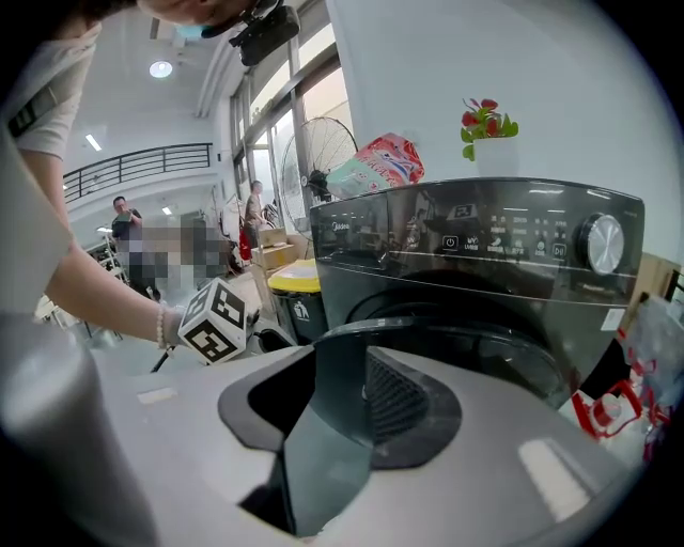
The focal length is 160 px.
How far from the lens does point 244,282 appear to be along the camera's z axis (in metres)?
2.203

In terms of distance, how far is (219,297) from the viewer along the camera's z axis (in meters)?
0.166

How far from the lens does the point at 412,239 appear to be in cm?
20.9

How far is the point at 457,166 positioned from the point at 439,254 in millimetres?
810

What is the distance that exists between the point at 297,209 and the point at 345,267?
1913 millimetres

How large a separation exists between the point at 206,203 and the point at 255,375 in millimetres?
4798

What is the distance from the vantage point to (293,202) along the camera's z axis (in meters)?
2.004

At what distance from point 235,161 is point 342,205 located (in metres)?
4.084

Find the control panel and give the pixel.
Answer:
[501,235]

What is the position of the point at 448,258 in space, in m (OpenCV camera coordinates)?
(0.138, -0.012, 0.181)

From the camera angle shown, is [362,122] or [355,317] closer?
[355,317]

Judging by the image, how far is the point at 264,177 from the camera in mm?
2288

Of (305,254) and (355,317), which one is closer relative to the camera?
(355,317)

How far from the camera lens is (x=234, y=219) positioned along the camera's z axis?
2528mm

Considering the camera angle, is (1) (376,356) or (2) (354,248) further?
(2) (354,248)

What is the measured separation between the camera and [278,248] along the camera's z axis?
1298 millimetres

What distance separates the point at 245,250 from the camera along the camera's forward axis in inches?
101.21

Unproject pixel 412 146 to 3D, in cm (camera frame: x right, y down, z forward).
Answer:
(20.5, -33.9, 36.8)
